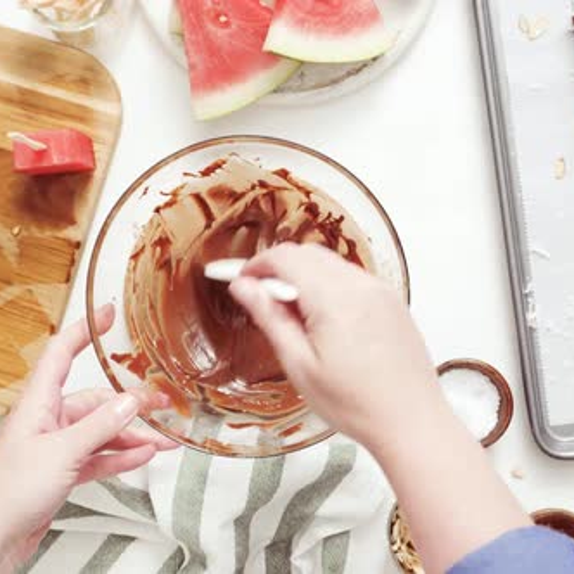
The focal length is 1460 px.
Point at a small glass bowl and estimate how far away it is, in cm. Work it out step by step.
Pixel: (121, 249)
Edge pixels: (163, 433), (280, 142)
Apparent span = sqrt((280 - 163)**2 + (433 - 142)**2) = 314 px
True span ~ 20.1 cm
Distance = focal length * true span / apparent span = 1460 * 20.1 / 314 = 93.5 cm
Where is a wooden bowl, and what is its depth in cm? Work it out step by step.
Pixel: (500, 389)
Edge pixels: (465, 358), (507, 427)
Apparent span = sqrt((507 - 465)**2 + (427 - 358)**2) = 81 px
True span ~ 5.8 cm
Distance = focal length * true span / apparent span = 1460 * 5.8 / 81 = 104.5 cm
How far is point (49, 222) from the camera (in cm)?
106.2
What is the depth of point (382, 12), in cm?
106.1
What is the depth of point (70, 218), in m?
1.062
